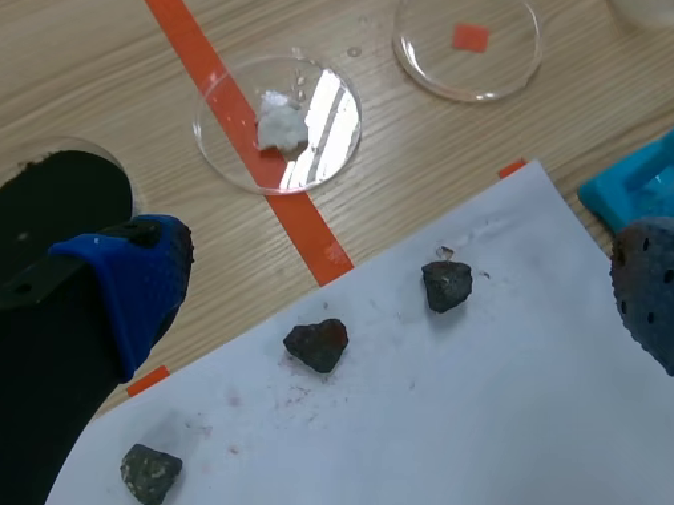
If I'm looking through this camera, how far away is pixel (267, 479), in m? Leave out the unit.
0.235
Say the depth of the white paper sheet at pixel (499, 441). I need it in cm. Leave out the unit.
24.0
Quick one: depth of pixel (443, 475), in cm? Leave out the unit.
23.6
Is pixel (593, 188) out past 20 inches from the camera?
No.
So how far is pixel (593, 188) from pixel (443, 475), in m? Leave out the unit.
0.163
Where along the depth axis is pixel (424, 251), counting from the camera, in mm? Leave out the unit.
269
